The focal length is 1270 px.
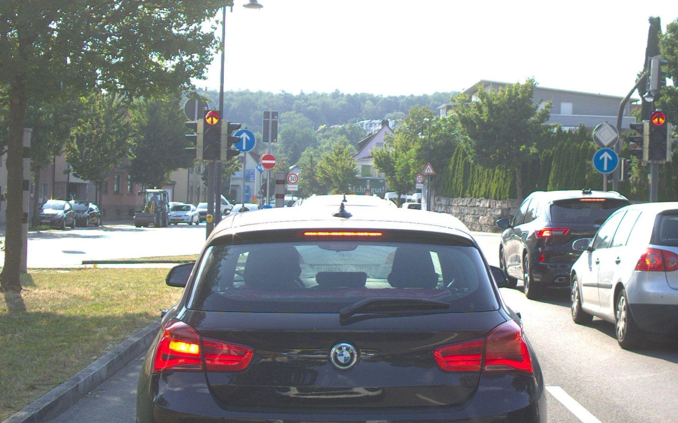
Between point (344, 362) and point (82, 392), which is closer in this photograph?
point (344, 362)

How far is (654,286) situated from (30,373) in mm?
5837

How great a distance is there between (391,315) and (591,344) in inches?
341

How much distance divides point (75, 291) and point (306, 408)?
14.0m

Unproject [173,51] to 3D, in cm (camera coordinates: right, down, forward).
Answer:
(-214, -204, 1634)

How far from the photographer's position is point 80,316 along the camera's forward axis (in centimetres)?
1438

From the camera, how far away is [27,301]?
53.8ft

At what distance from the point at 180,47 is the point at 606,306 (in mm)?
6261

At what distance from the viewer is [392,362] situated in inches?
192

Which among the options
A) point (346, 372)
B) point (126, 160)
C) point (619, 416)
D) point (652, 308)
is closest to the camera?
point (346, 372)

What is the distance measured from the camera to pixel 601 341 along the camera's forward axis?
1351 cm

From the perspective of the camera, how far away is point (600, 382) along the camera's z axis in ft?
34.4

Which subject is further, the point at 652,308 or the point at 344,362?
the point at 652,308

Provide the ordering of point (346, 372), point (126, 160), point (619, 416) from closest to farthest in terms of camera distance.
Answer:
point (346, 372) → point (619, 416) → point (126, 160)

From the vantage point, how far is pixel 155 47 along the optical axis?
16731 mm

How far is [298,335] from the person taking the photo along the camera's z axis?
4840 millimetres

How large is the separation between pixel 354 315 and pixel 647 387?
590 cm

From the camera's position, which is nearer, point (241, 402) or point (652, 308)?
point (241, 402)

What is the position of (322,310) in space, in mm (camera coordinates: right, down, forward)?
(-67, 393, 5094)

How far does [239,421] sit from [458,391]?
855 millimetres

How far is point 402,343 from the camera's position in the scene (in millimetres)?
4826

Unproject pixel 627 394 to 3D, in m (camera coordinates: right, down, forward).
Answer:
(2.23, 1.41, 9.82)

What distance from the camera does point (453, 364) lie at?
191 inches
